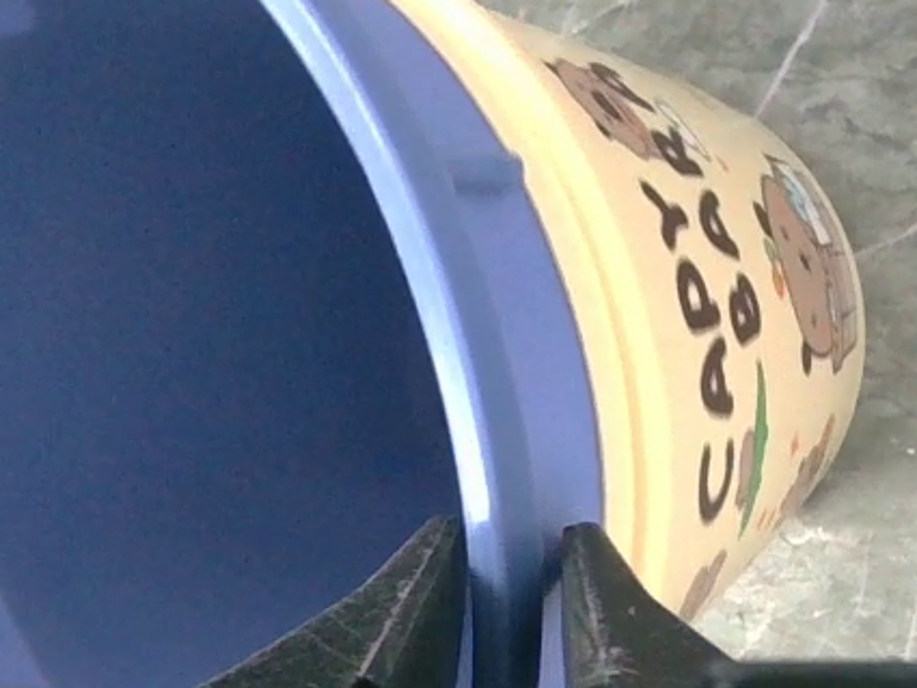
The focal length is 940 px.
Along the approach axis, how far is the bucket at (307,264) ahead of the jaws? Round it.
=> Moving straight along its axis, the tool tip reaches the level of the bucket at (307,264) after 16 centimetres.
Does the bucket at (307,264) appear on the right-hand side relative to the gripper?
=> no
